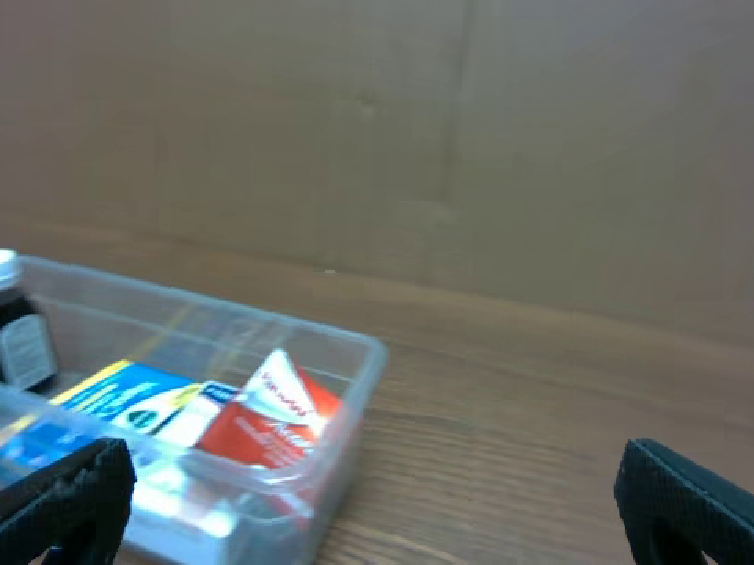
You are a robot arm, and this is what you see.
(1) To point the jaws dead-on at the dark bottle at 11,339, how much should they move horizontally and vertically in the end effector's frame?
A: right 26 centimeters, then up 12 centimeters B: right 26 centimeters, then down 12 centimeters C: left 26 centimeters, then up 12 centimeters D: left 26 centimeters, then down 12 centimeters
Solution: D: left 26 centimeters, then down 12 centimeters
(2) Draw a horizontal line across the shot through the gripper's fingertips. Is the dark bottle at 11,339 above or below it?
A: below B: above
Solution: B: above
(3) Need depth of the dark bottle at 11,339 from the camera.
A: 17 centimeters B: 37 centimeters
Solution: B: 37 centimeters
